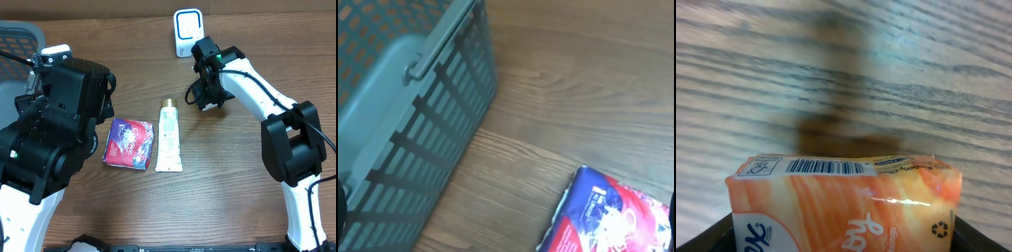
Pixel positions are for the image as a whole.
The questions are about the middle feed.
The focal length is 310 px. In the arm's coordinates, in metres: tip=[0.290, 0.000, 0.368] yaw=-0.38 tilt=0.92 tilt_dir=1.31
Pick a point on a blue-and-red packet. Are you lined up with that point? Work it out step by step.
Blue-and-red packet: pixel (607, 220)
Where the gripper would land if lowered straight down: (542, 229)
Offset right in the image ≈ 0.080 m
Offset up in the image ≈ 0.008 m
Image right, in the arm's axes = (cos(yaw), sin(yaw)) = (cos(-0.38), sin(-0.38)) = (0.929, -0.371)
Image up, in the arm's axes = (-sin(yaw), cos(yaw)) = (0.371, 0.929)
Move = offset right × image right + offset up × image up = 0.080 × (0.929, -0.371) + 0.008 × (0.371, 0.929) = (0.077, -0.022) m
Goal = tip + move = (0.290, 0.000) + (0.077, -0.022) = (0.367, -0.022) m
Distance to move = √(0.077² + (-0.022)²) = 0.080 m
Lined up (within 0.02 m)? 0.080 ≥ 0.02, so no
